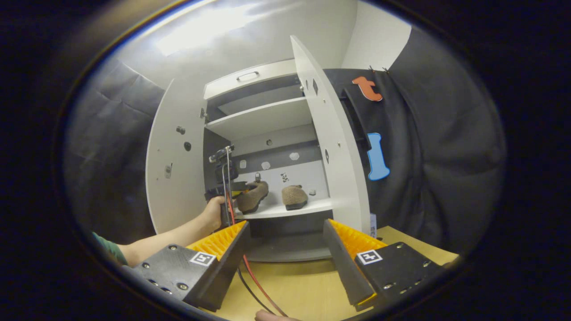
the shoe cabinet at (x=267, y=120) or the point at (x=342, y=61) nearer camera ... The shoe cabinet at (x=267, y=120).
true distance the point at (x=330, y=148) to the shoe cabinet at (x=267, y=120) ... 464 mm.
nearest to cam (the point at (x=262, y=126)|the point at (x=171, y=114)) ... The point at (x=171, y=114).
